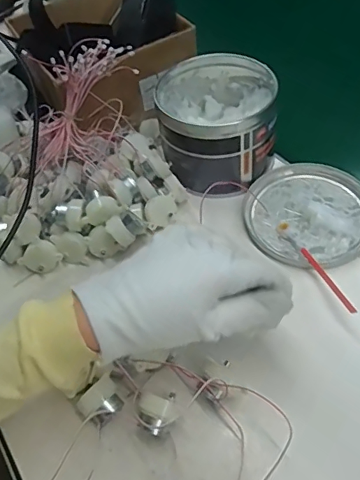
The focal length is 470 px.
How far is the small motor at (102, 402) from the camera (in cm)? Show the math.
Endpoints: (81, 415), (117, 385)
True size ≈ 3.7 cm
Size in pixels = √((117 - 81)² + (415 - 385)²) = 47 px
Depth = focal length · true size / size in pixels = 470 · 3.7 / 47 = 37.0 cm
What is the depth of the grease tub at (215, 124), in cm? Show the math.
Endpoints: (216, 52), (216, 196)
True size ≈ 16.2 cm
Size in pixels = 196 - 52 = 144 px
Depth = focal length · true size / size in pixels = 470 · 16.2 / 144 = 52.9 cm
